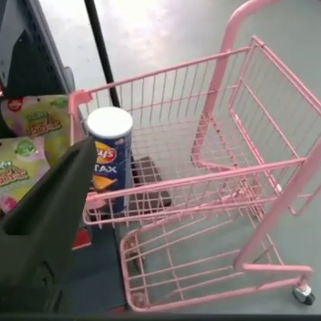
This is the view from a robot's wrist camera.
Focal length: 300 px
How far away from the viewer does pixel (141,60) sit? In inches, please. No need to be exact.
87in
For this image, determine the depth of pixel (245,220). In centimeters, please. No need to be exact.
119cm
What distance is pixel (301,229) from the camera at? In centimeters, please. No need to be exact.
115cm
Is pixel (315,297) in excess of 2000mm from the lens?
Nope
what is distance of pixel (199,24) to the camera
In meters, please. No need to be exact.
2.49m
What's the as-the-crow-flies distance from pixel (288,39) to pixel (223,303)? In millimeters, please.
2021mm
